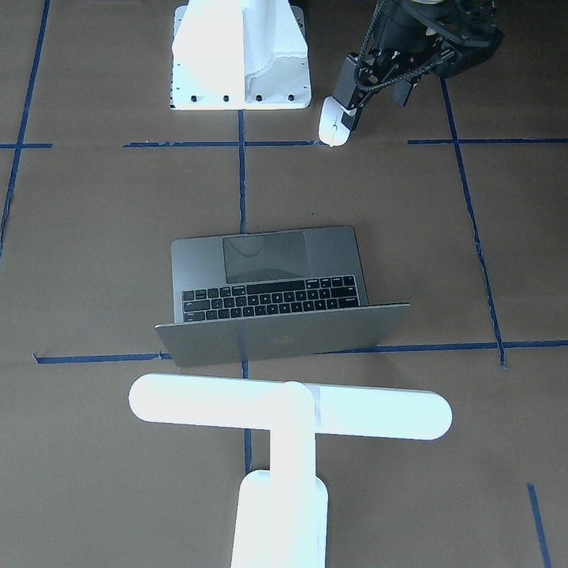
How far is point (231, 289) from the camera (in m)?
0.873
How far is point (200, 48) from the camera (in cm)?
103.9
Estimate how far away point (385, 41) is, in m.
0.588
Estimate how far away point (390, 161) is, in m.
0.999
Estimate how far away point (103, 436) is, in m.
0.781
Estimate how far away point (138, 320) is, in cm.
85.0
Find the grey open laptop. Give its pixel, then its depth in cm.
(217, 308), 85.2 cm
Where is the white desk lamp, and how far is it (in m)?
(281, 518), 0.422 m
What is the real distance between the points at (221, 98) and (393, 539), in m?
0.795
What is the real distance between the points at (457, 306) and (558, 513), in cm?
32.6
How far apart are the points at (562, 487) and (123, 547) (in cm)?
61.6
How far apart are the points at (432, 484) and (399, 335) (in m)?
0.223
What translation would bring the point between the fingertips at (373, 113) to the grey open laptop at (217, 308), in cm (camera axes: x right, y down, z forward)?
-22.0, 25.6, 14.7
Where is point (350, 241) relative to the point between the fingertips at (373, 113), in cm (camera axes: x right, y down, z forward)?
-0.3, 14.7, 21.2
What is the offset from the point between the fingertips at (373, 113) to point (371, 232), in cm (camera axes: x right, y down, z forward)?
3.5, 13.0, 22.6
